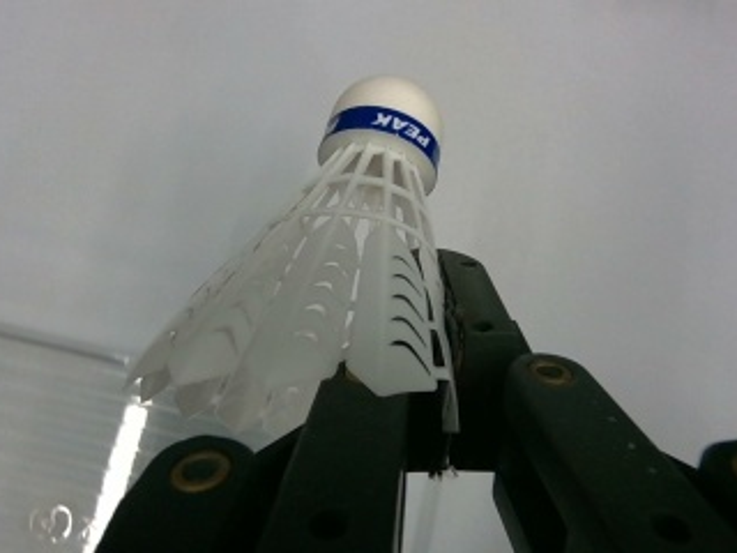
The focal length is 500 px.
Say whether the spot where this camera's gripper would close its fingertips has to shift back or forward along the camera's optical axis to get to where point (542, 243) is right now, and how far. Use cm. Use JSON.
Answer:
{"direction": "forward", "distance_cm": 14.3}

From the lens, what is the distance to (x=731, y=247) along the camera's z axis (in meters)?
0.262

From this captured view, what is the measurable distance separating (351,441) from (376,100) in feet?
0.295

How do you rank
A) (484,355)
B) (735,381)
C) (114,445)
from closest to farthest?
(484,355), (114,445), (735,381)

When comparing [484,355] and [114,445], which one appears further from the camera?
[114,445]

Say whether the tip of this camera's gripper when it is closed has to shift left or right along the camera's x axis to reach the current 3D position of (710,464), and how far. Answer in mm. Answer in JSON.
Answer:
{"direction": "right", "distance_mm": 28}

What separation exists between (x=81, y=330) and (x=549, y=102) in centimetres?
26.7

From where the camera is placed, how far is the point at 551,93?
27.5cm

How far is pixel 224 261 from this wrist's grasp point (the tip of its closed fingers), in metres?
0.158

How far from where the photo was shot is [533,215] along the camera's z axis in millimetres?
259

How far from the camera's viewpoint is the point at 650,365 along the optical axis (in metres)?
0.246

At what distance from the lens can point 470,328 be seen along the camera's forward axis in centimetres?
8.4

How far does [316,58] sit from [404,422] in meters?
0.250

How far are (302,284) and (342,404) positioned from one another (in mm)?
29

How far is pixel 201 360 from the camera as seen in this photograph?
0.091 metres

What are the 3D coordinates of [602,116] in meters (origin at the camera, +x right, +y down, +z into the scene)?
(0.130, -0.089, 0.274)

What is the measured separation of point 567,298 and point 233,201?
176 millimetres

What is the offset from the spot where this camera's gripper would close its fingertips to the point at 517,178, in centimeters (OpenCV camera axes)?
(6.6, -6.0, 15.0)

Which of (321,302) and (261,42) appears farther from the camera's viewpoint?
(261,42)

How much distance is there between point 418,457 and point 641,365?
0.212 m

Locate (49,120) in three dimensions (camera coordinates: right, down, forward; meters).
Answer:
(-0.162, -0.079, 0.256)

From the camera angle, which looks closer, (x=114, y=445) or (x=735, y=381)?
(x=114, y=445)

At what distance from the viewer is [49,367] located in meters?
0.232

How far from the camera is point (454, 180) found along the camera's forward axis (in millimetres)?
261

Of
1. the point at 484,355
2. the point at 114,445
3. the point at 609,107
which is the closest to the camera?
the point at 484,355

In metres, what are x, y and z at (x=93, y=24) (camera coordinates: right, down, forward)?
(-0.147, -0.135, 0.269)

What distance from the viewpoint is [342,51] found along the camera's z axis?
274 millimetres
